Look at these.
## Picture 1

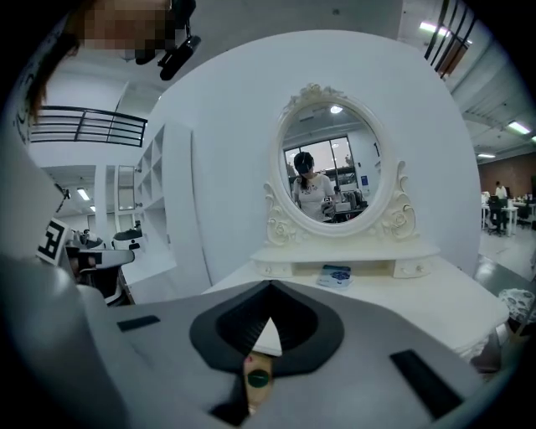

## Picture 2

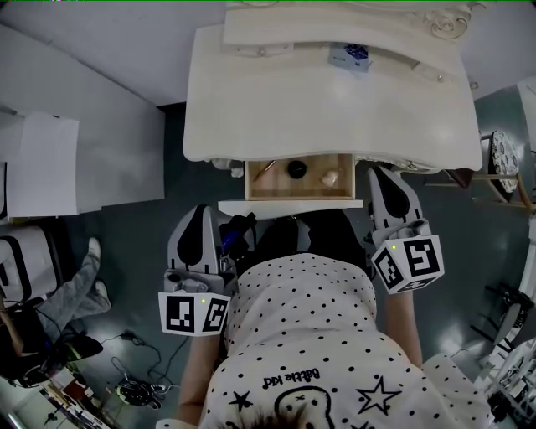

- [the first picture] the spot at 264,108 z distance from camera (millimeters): 584
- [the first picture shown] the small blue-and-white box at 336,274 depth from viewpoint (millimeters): 425
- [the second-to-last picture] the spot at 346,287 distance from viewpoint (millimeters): 351
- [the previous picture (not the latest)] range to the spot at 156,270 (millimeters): 669
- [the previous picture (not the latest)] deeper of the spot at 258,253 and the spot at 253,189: spot at 253,189
